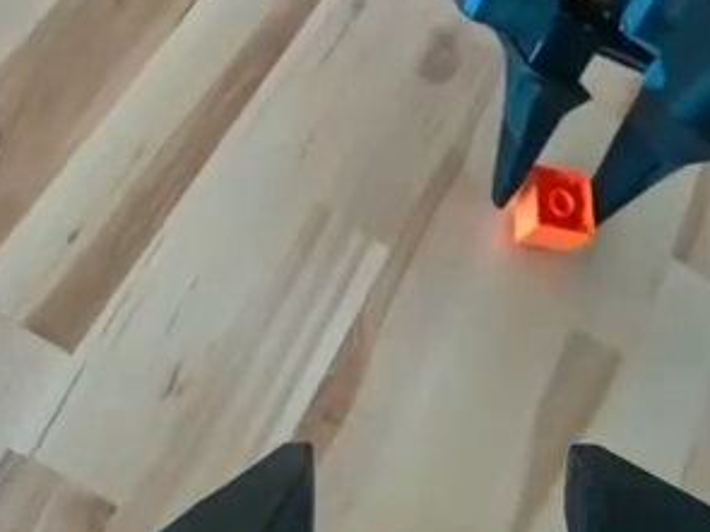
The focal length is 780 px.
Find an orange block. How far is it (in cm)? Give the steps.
Position in the image: (549, 208)
Edge pixels: (506, 208), (593, 208)
Apparent size = 593 - 506 = 87 px
Physical size ≈ 4.1 cm
Distance from the camera = focal length * physical size / apparent size = 780 * 4.1 / 87 = 36.8 cm
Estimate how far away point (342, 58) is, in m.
0.373
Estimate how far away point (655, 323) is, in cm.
40.0
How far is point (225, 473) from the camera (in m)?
0.310
